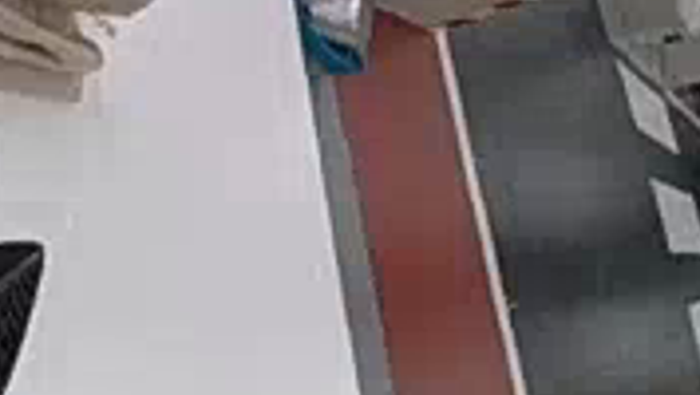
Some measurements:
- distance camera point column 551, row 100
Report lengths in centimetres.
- 449.1 cm.
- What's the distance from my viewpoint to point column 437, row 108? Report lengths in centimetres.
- It's 298.3 cm away.
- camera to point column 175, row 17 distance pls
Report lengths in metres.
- It's about 0.425 m away.
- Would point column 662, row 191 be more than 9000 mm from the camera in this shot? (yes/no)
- No.
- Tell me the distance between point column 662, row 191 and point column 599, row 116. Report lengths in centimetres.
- Somewhere around 163.8 cm.
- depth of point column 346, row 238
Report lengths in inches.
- Estimated at 86.2 in.
